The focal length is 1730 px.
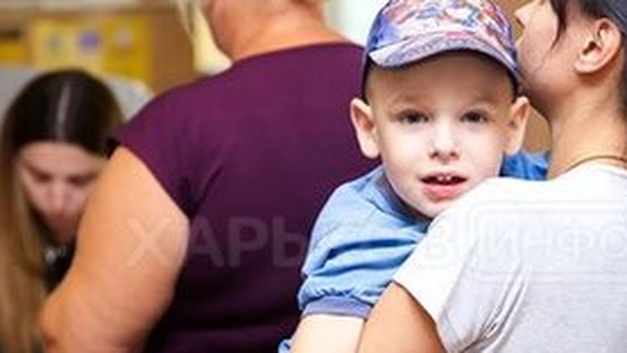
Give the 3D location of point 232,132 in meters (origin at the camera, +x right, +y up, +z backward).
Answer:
(-0.10, 0.06, -2.22)

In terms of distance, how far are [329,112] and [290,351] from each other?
69 centimetres

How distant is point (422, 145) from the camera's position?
5.24ft

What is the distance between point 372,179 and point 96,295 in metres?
0.68

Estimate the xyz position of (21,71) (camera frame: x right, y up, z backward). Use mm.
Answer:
(-887, 319, -5328)

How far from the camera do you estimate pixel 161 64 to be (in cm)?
585

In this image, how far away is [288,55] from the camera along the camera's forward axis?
2.27 meters

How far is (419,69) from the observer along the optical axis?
5.23ft

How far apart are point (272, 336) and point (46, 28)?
3.47 m

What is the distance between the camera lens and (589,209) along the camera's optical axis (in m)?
1.54

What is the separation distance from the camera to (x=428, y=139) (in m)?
1.60

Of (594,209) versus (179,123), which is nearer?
(594,209)

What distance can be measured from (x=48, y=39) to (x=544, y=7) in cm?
413

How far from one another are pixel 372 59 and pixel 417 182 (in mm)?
122

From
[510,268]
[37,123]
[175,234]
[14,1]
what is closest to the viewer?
[510,268]

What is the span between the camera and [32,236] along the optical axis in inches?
133

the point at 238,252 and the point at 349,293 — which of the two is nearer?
the point at 349,293

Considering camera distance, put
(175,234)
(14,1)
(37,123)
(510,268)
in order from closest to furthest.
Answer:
(510,268) < (175,234) < (37,123) < (14,1)

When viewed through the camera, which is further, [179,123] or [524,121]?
[179,123]

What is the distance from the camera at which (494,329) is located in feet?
4.99

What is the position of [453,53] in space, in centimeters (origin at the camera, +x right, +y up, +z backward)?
(13, 11, -159)

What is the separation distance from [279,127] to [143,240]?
226mm

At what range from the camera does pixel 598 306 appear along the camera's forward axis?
154cm
